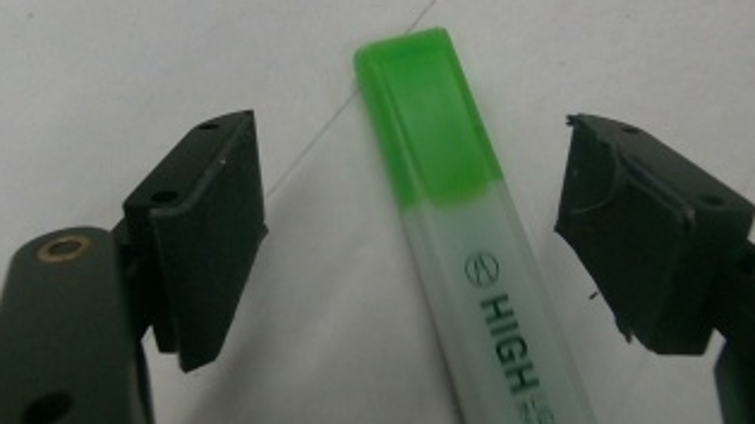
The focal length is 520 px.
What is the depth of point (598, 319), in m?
0.120
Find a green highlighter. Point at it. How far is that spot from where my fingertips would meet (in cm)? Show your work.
Where the fingertips would meet: at (401, 176), depth ≈ 10.8 cm
Green highlighter: at (528, 415), depth ≈ 10.1 cm
Ahead = object depth − fingertip depth = 10.1 − 10.8 = -0.7 cm
Right of the fingertips ≈ 2.4 cm
Down from the fingertips ≈ 4.7 cm
Total distance = √(ahead² + right² + down²) = √((-0.7)² + 2.4² + 4.7²) = 5.3 cm
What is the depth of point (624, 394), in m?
0.116
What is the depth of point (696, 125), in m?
0.134
